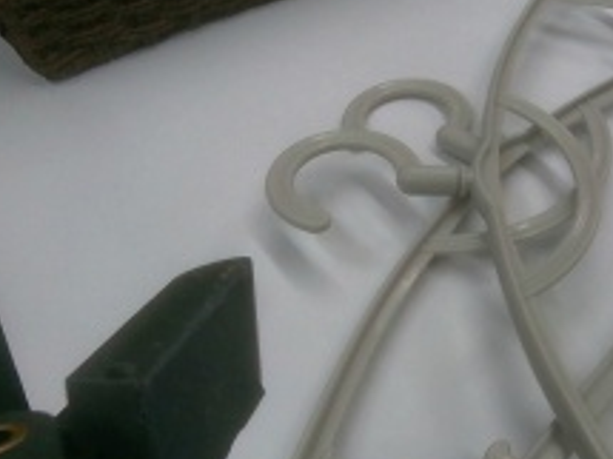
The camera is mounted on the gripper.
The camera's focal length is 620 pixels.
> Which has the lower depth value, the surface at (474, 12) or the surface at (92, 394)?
surface at (92, 394)
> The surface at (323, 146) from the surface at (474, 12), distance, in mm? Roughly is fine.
164
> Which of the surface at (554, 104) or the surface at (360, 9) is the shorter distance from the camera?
surface at (554, 104)
